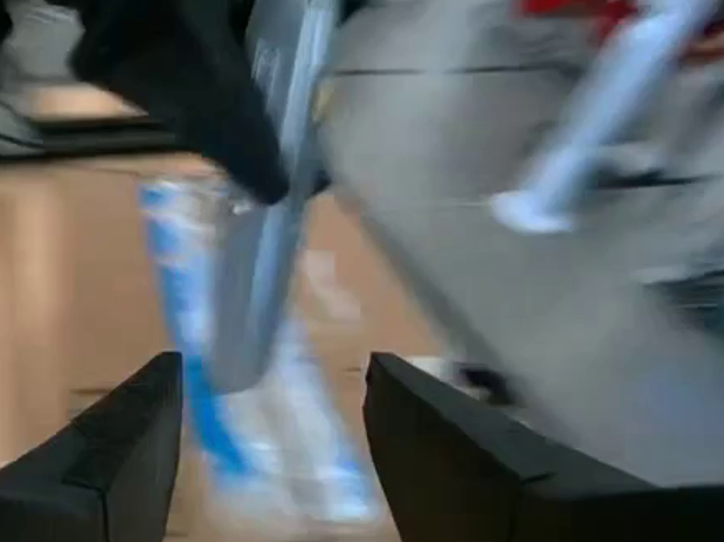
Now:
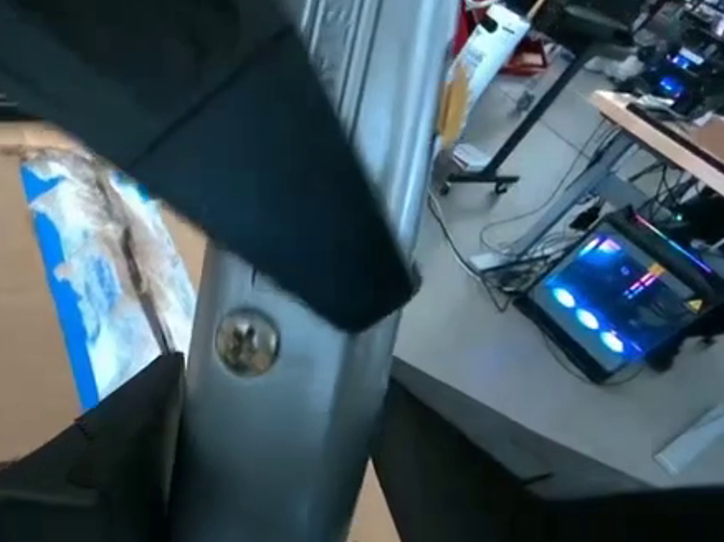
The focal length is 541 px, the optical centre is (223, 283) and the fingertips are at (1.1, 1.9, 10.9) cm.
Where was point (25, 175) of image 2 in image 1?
[143, 191]
